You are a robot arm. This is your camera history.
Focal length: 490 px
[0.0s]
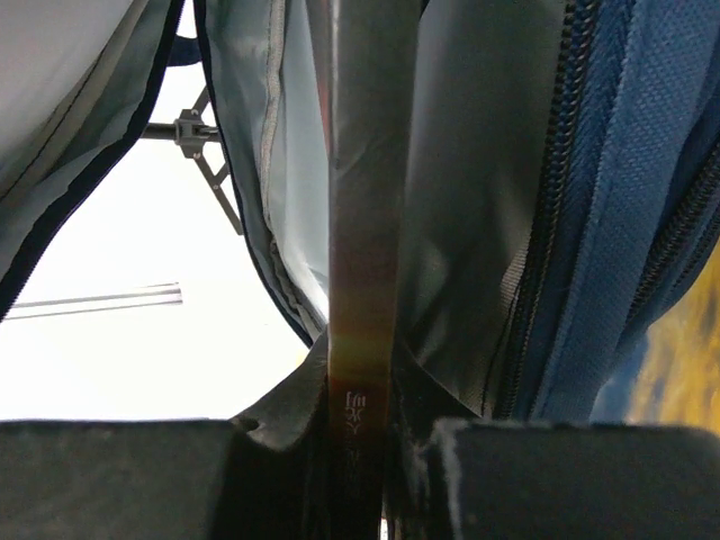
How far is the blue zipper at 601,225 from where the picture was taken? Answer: 89 mm
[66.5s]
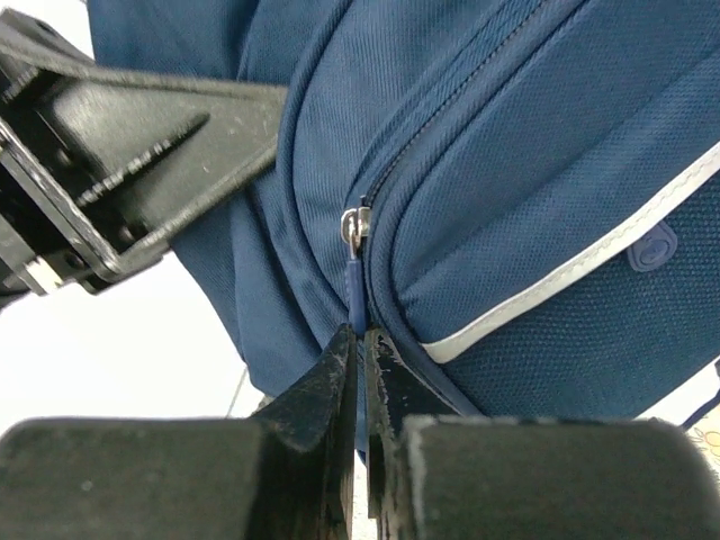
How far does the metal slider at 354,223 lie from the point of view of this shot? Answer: 125 mm
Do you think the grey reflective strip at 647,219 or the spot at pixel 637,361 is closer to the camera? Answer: the grey reflective strip at 647,219
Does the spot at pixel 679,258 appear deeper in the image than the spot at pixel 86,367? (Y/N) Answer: N
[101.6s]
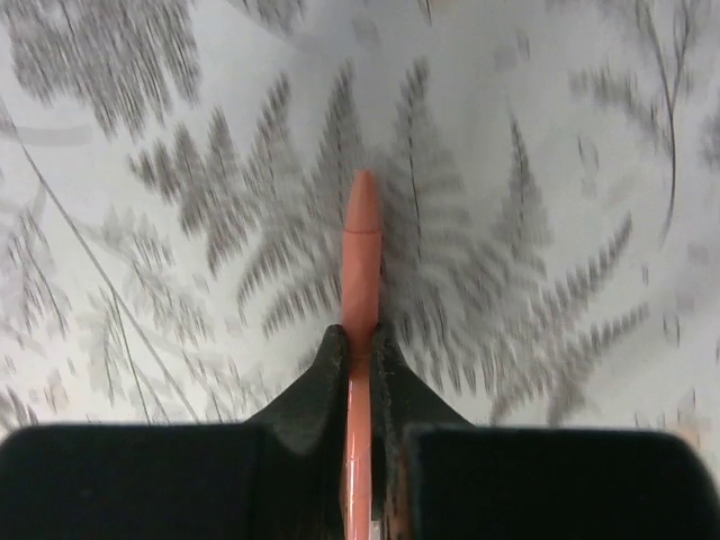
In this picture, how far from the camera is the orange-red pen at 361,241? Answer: 134 mm
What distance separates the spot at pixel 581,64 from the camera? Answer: 125 mm
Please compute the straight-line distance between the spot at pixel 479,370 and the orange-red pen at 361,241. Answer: 58 mm
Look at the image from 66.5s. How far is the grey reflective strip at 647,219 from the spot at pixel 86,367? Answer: 694 mm
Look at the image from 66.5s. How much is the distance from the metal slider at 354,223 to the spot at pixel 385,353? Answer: 34 mm
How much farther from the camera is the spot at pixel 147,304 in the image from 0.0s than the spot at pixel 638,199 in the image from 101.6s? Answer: 759 mm
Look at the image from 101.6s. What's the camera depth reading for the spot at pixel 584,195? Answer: 135 mm
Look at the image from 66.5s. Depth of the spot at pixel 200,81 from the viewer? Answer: 150 mm
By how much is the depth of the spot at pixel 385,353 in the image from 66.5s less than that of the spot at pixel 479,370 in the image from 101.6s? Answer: 39 mm
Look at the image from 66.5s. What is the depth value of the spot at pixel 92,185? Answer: 159 mm
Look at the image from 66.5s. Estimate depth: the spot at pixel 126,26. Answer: 150 mm
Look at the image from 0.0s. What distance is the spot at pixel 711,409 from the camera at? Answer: 140 mm
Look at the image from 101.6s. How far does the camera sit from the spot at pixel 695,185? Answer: 131 mm
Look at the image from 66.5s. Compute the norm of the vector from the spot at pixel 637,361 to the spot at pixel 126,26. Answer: 187 mm
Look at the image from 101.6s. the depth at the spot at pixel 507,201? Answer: 137 mm
